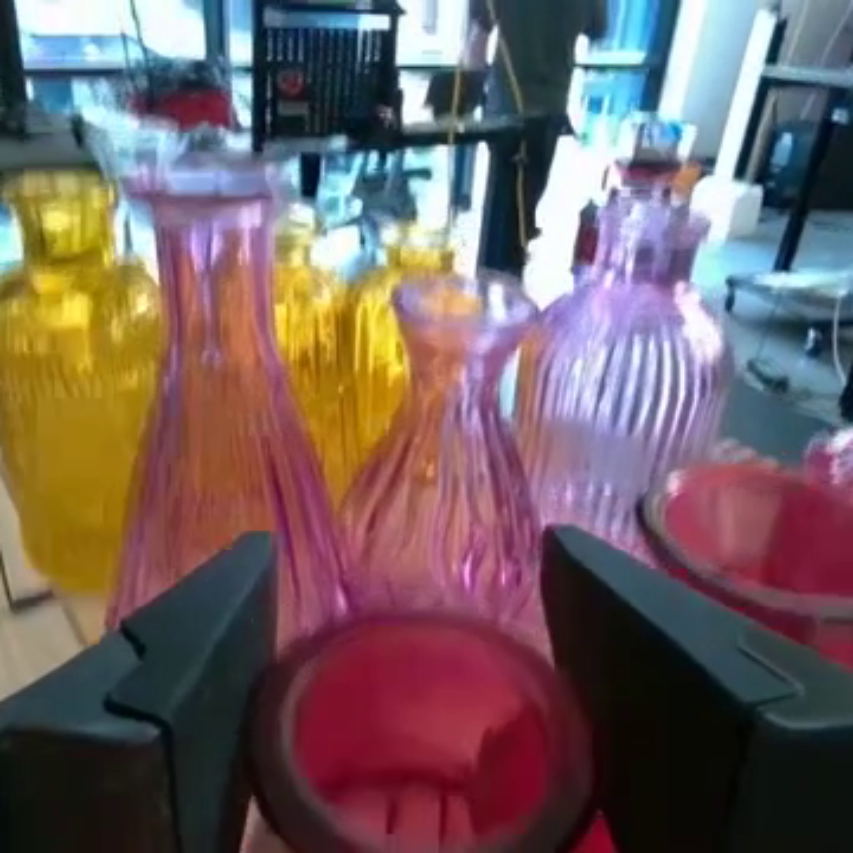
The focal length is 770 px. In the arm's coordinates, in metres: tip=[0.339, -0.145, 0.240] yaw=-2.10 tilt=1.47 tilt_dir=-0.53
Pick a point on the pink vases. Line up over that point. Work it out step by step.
Pink vases: pixel (470, 475)
Going straight down, the gripper lands: below the picture
Offset right in the picture ~ 0.023 m
Offset up in the picture ~ 0.083 m
Picture right, in the arm's axes = (cos(yaw), sin(yaw)) = (cos(-2.10), sin(-2.10)) = (-0.505, -0.863)
Picture up, in the arm's axes = (-sin(yaw), cos(yaw)) = (0.863, -0.505)
Move = offset right * picture right + offset up * picture up = 0.023 * (-0.505, -0.863) + 0.083 * (0.863, -0.505) = (0.060, -0.062) m
New position = tip + move = (0.339, -0.145) + (0.060, -0.062) = (0.399, -0.207) m
Length of the move = sqrt(0.060**2 + (-0.062)**2) = 0.086 m
Lined up before the move (within 0.02 m)? 0.086 >= 0.02, so no
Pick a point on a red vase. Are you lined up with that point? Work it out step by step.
Red vase: pixel (415, 726)
Going straight down, the gripper lands: below the picture
Offset right in the picture ~ -0.001 m
Offset up in the picture ~ -0.024 m (measured in the arm's xy plane; from this camera angle, the point appears above the landing spot)
Picture right, in the arm's axes = (cos(yaw), sin(yaw)) = (cos(-2.10), sin(-2.10)) = (-0.505, -0.863)
Picture up, in the arm's axes = (-sin(yaw), cos(yaw)) = (0.863, -0.505)
Move = offset right * picture right + offset up * picture up = -0.001 * (-0.505, -0.863) + (-0.024) * (0.863, -0.505) = (-0.020, 0.013) m
New position = tip + move = (0.339, -0.145) + (-0.020, 0.013) = (0.319, -0.132) m
Length of the move = sqrt((-0.020)**2 + 0.013**2) = 0.024 m
Lined up (within 0.02 m)? 0.024 >= 0.02, so no
